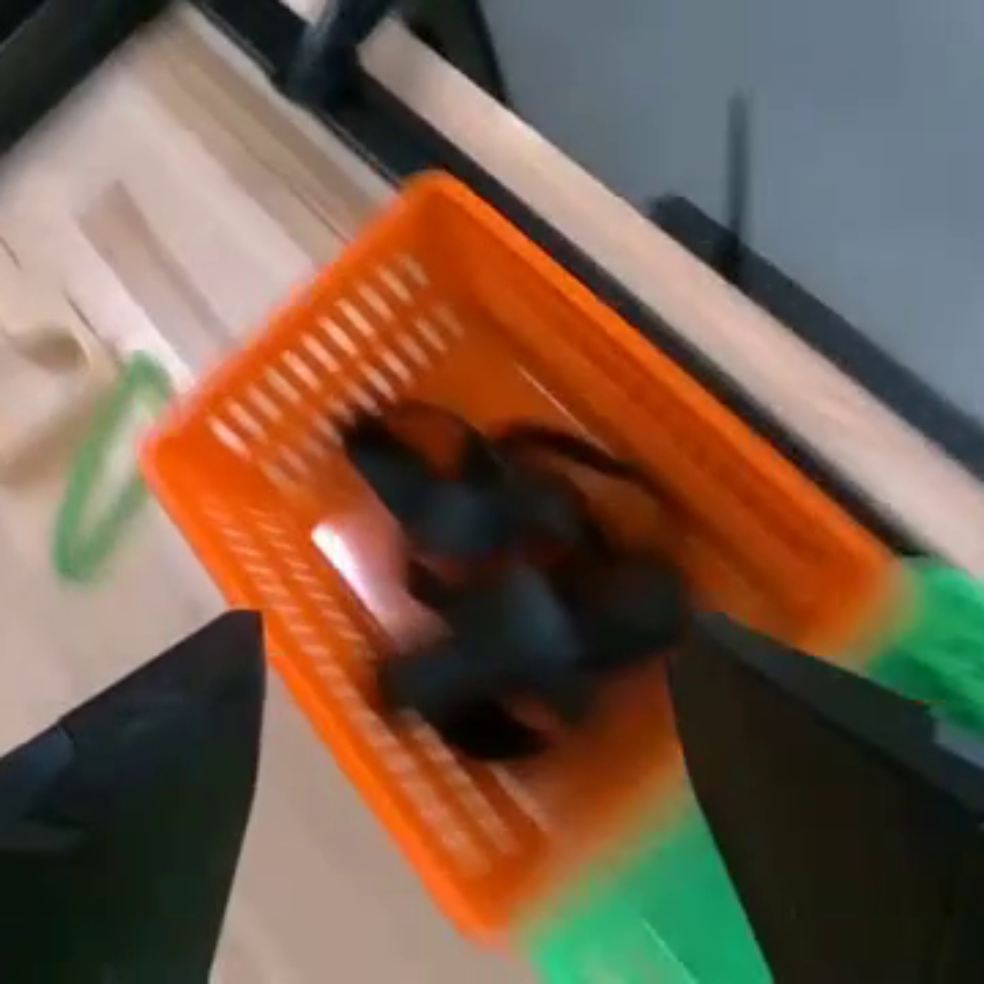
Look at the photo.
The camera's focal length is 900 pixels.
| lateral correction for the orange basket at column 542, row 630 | right |
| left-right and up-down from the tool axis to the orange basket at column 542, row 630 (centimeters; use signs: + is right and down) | [2.5, 5.2] |
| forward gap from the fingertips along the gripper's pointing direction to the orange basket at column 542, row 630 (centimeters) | 9.7 |
